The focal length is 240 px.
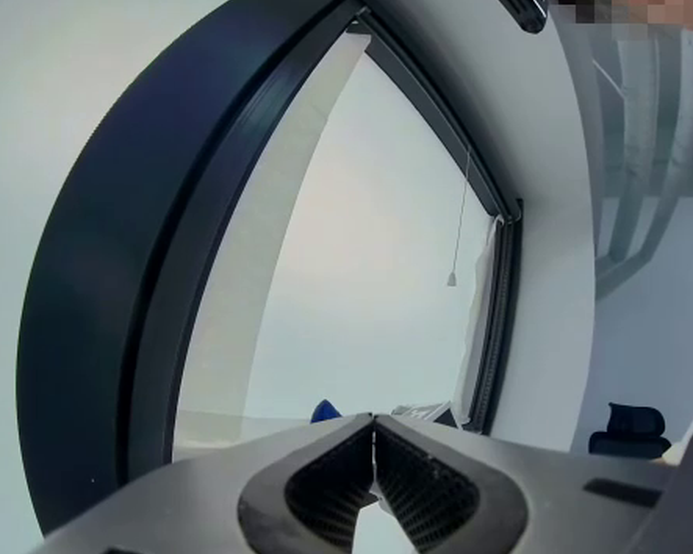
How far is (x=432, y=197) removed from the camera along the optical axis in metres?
0.545

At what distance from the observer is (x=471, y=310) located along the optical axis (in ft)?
2.257

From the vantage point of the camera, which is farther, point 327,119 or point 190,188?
point 327,119

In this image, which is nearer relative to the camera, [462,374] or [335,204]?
[335,204]

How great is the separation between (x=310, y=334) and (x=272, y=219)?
0.168m

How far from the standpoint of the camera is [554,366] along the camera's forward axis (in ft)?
1.729

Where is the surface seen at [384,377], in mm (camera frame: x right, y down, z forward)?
(71, 198, 433)

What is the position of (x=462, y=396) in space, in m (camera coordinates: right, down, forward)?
(0.372, 0.389, 0.654)

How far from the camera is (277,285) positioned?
31.0cm

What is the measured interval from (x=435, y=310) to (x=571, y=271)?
0.526 metres

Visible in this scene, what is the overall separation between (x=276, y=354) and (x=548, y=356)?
2.530 ft

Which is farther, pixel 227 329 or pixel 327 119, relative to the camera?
pixel 327 119

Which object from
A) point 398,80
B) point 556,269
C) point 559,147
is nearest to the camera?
point 398,80

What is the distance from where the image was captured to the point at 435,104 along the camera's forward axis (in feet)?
1.440

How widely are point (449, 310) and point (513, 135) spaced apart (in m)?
0.567

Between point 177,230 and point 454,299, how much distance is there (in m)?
0.627

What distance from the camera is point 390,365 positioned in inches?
17.46

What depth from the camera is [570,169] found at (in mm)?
544

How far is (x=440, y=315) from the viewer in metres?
0.562

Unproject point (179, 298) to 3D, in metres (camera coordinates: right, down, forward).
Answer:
(-0.132, 0.015, 0.168)

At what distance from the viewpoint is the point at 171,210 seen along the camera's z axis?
6.11 inches

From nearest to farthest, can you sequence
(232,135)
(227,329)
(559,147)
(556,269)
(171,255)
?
(171,255) < (232,135) < (227,329) < (559,147) < (556,269)

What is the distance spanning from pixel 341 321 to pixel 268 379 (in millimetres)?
142
